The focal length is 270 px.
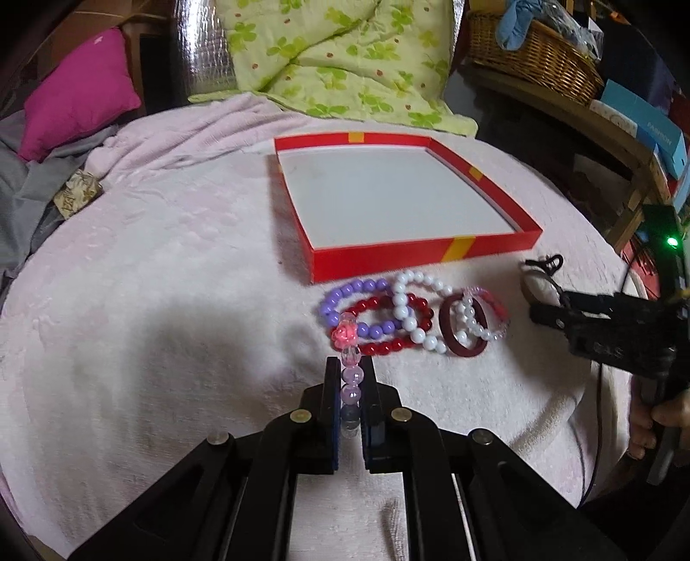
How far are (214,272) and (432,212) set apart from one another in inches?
8.73

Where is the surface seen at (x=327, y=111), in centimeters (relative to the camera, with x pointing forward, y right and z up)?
(54.1, -4.4, 45.8)

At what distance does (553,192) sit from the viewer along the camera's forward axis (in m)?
0.44

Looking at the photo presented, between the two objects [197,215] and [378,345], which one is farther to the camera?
[197,215]

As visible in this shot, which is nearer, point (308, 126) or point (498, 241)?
point (498, 241)

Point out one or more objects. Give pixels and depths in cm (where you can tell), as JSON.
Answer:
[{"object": "rose bead", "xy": [347, 345]}, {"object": "shallow red cardboard box", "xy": [431, 253], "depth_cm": 20.1}]

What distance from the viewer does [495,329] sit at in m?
0.18

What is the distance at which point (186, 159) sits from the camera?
0.38 metres

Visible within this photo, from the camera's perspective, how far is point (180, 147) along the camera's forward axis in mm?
362

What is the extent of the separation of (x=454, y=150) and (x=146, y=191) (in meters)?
0.58

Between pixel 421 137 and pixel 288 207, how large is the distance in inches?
10.86

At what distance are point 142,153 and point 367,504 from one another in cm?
60.2

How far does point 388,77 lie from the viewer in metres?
0.58

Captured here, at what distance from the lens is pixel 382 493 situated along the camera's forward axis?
113 millimetres

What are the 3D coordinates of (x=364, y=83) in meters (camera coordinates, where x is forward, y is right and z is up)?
(0.594, 0.058, 0.624)

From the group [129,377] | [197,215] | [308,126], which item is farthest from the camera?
[308,126]

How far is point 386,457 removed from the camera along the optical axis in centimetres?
6.3

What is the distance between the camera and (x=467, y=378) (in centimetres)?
15.7
